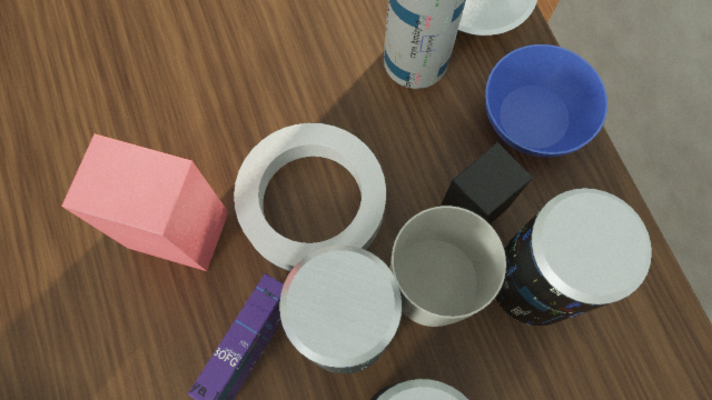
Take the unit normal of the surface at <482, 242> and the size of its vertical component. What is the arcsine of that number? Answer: approximately 2 deg
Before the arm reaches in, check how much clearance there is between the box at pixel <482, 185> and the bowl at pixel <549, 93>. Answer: approximately 1.0 inches
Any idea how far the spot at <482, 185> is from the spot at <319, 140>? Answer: approximately 5.2 inches
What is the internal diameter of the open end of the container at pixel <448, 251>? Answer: approximately 2.7 inches
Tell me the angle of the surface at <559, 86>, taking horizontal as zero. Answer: approximately 51 deg
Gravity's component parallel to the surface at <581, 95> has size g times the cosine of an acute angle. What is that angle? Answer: approximately 32 deg
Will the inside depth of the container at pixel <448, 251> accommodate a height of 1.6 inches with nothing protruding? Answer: yes
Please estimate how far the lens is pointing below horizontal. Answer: approximately 73 deg
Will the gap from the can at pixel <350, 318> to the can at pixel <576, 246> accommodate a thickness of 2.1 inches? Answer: yes
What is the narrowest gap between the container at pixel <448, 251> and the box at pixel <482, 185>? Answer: approximately 0.2 inches
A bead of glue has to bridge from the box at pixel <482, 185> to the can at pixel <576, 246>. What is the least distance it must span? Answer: approximately 0.7 inches
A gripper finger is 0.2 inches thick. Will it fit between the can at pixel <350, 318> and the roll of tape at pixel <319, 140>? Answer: yes
